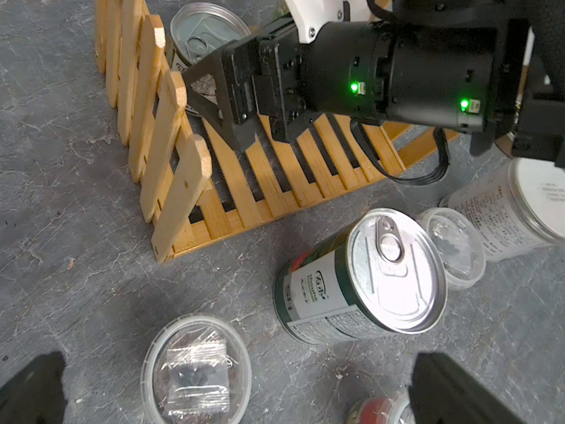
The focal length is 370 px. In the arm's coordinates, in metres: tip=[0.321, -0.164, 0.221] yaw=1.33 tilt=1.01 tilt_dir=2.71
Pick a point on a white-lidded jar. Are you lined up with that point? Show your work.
White-lidded jar: at (522, 206)
Where the gripper would land if lowered vertically: (162, 384)
Error right in the picture ≈ 0.312 m
Error up in the picture ≈ 0.134 m
Picture right, in the arm's axes = (cos(yaw), sin(yaw)) = (cos(1.33), sin(1.33)) = (0.238, 0.971)
Picture up, in the arm's axes = (-sin(yaw), cos(yaw)) = (-0.971, 0.238)
Move = error right × picture right + error up × picture up = 0.312 × (0.238, 0.971) + 0.134 × (-0.971, 0.238) = (-0.056, 0.335) m
Goal = tip + move = (0.321, -0.164) + (-0.056, 0.335) = (0.265, 0.171) m
Distance to move = √((-0.056)² + 0.335²) = 0.340 m
Lined up (within 0.02 m)? 0.340 ≥ 0.02, so no
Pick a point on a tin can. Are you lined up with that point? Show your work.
Tin can: at (365, 286)
Where the gripper would land if lowered vertically: (162, 384)
Error right in the picture ≈ 0.113 m
Error up in the picture ≈ 0.049 m
Picture right, in the arm's axes = (cos(yaw), sin(yaw)) = (cos(1.33), sin(1.33)) = (0.238, 0.971)
Picture up, in the arm's axes = (-sin(yaw), cos(yaw)) = (-0.971, 0.238)
Move = error right × picture right + error up × picture up = 0.113 × (0.238, 0.971) + 0.049 × (-0.971, 0.238) = (-0.021, 0.121) m
Goal = tip + move = (0.321, -0.164) + (-0.021, 0.121) = (0.300, -0.043) m
Distance to move = √((-0.021)² + 0.121²) = 0.123 m
Lined up (within 0.02 m)? 0.123 ≥ 0.02, so no
